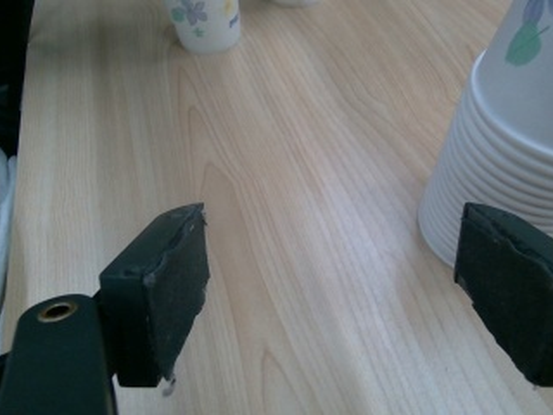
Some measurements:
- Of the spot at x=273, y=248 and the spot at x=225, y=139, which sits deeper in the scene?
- the spot at x=225, y=139
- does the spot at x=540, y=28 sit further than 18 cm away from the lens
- no
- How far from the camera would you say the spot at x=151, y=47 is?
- approximately 33.4 cm
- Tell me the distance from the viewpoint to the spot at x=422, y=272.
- approximately 19.6 cm
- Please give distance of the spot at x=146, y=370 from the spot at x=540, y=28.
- approximately 13.1 cm
